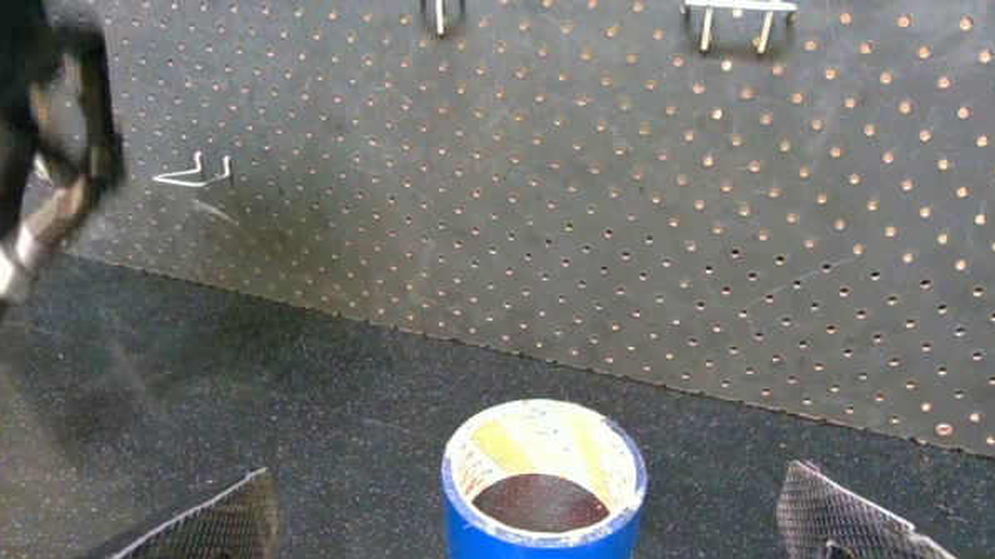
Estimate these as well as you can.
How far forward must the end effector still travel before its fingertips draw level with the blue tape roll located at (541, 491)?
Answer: 14.1 cm along the approach axis.
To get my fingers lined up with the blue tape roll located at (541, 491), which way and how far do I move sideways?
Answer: 0.4 cm right, more or less.
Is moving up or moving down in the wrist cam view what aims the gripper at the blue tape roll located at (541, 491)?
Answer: Down.
